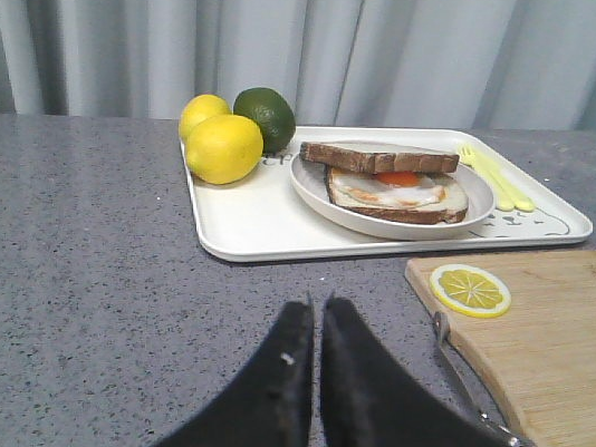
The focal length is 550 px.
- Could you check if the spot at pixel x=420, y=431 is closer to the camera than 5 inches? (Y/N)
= Y
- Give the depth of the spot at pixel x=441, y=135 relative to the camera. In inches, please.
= 28.7
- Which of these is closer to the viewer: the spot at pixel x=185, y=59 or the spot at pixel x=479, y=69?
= spot at pixel x=185, y=59
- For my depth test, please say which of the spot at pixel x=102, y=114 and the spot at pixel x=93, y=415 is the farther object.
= spot at pixel x=102, y=114
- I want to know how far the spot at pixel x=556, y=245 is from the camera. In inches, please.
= 20.6
